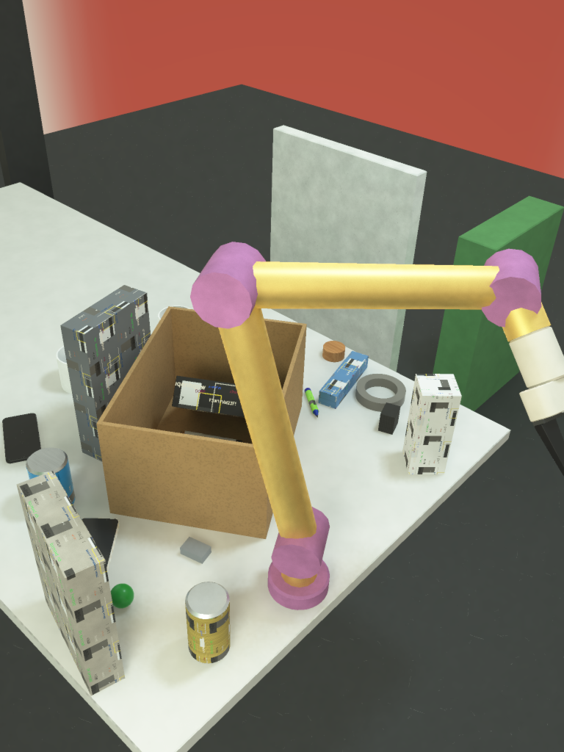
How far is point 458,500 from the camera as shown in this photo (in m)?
2.702

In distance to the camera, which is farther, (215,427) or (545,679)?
(545,679)

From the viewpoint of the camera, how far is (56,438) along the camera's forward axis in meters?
1.555

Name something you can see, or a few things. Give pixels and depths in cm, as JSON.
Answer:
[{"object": "box", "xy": [343, 380], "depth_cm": 169.3}]

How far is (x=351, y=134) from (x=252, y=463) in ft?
17.138

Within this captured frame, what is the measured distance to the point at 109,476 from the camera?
133.0 centimetres

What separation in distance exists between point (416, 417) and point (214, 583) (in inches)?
21.02

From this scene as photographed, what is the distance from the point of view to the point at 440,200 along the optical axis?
195.08 inches

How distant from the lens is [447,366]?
9.632 ft

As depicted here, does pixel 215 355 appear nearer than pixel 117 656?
No

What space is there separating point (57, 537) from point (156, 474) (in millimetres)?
331

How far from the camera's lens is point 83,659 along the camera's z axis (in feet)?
3.411

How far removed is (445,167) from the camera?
5.448 meters

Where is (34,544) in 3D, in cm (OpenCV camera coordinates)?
(-37.0, 25.2, 110.2)

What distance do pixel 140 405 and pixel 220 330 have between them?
0.540 m

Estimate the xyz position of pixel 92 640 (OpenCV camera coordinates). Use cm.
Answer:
(-26.4, 37.0, 103.0)

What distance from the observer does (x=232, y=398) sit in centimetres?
147.1

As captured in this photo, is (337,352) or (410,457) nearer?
(410,457)
